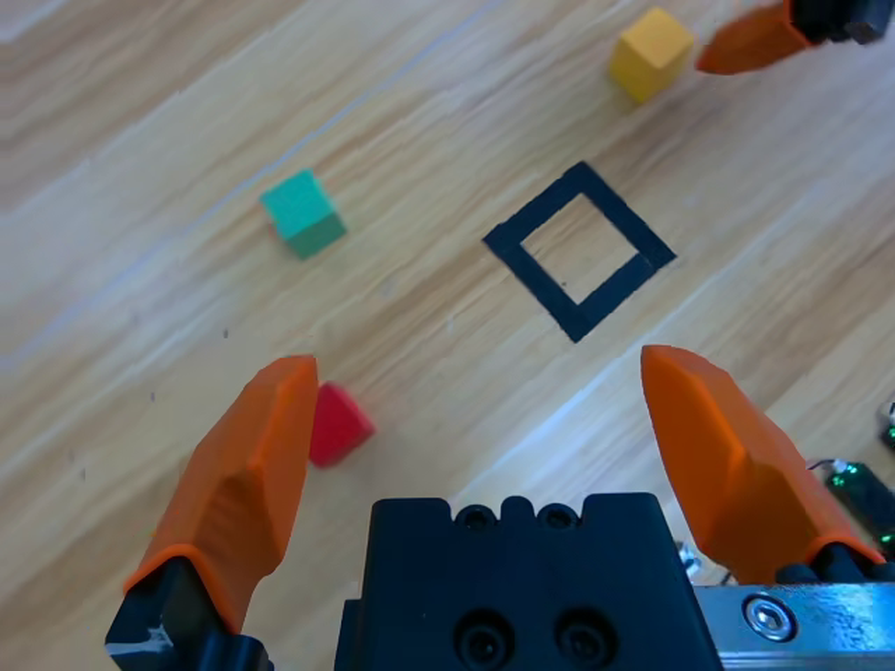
Estimate the green cube @ (309, 224)'s real width, not how big it looks in the image.
A: 8 centimetres B: 4 centimetres

B

How far does the yellow cube @ (653, 48) lie from the point of view of this shot?
A: 39 centimetres B: 18 centimetres C: 83 centimetres

A

Tell me the distance between the yellow cube @ (653, 48) and the green cube @ (309, 224).
A: 49 centimetres B: 28 centimetres

B

